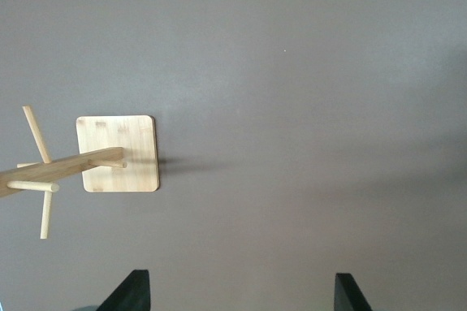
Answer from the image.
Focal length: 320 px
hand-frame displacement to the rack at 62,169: Left: 27.6cm, up: 4.1cm and forward: 28.6cm.
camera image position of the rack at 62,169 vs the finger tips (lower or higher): Higher.
